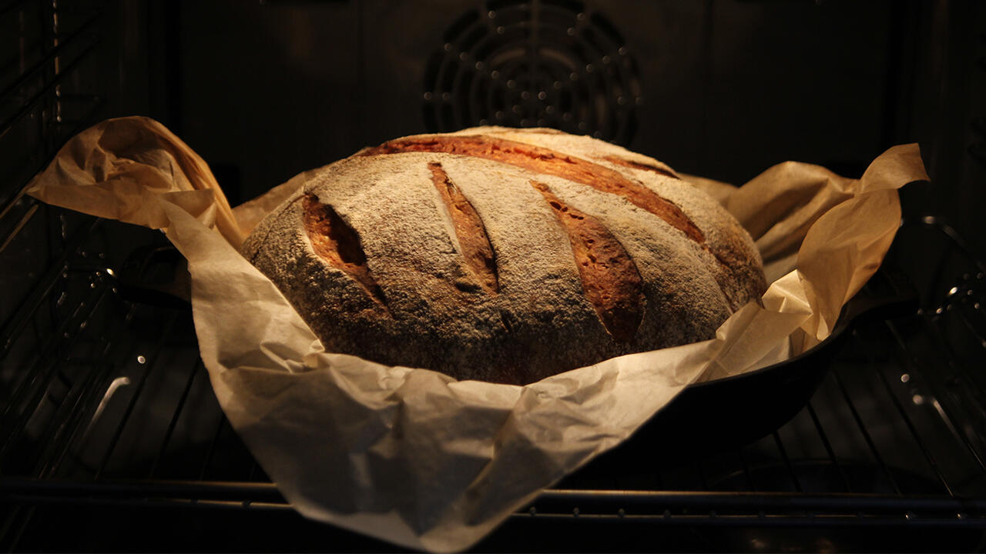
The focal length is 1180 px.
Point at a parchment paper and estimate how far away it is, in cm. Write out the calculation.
Pixel: (443, 421)
Opposite edges: (35, 193), (823, 338)
Span in the image = √((823 − 35)² + (338 − 193)²) = 801 px
Actual span ≈ 35.8 cm
Depth = focal length × actual span / span in the image = 1180 × 35.8 / 801 = 52.7 cm
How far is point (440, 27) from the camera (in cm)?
77.0
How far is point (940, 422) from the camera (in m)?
0.707
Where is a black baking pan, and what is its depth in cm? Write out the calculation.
Pixel: (673, 422)
Opposite edges: (117, 286), (816, 386)
Span in the image = √((816 − 117)² + (386 − 286)²) = 706 px
Actual span ≈ 32.1 cm
Depth = focal length × actual span / span in the image = 1180 × 32.1 / 706 = 53.7 cm
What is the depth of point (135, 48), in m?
0.739
